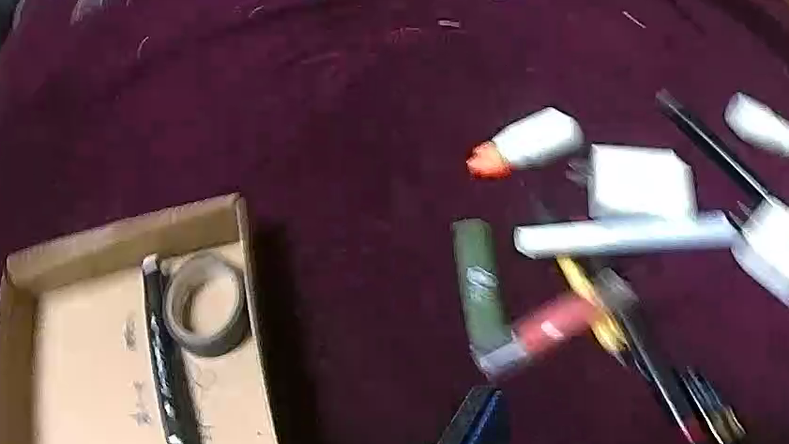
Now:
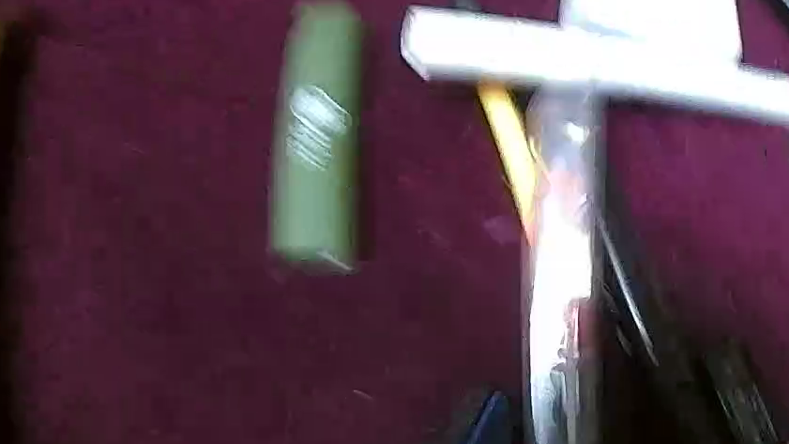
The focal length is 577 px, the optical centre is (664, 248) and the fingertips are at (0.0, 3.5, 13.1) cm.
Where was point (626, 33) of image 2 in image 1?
[627, 214]
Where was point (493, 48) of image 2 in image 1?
[561, 239]
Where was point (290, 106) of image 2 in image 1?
[466, 279]
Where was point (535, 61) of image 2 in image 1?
[583, 240]
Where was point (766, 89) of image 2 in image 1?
[711, 225]
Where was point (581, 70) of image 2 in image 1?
[607, 240]
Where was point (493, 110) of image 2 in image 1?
[566, 267]
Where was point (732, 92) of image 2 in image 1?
[691, 232]
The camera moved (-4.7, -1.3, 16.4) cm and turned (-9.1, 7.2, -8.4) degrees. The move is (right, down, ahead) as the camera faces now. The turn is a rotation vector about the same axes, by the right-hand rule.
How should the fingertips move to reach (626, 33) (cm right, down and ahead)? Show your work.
Match in image 1: (627, 214)
Lens distortion: too large to triangulate
Depth by eye ≈ 17.6 cm
Right of the camera ≈ -1.2 cm
Down from the camera ≈ -6.9 cm
From the fingertips = (right, down, depth) - fingertips = (-1.2, -6.9, 17.6) - (0.0, 3.5, 13.1) = (-1.2, -10.4, 4.5) cm
Would closing now pinch that exact spot? no
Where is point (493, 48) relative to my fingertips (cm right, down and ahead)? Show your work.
Match in image 1: (561, 239)
Lens distortion: too large to triangulate
Depth by eye ≈ 14.2 cm
Right of the camera ≈ -4.5 cm
Down from the camera ≈ -5.3 cm
From the fingertips = (right, down, depth) - fingertips = (-4.5, -5.3, 14.2) - (0.0, 3.5, 13.1) = (-4.5, -8.8, 1.1) cm
Would closing now pinch that exact spot? no
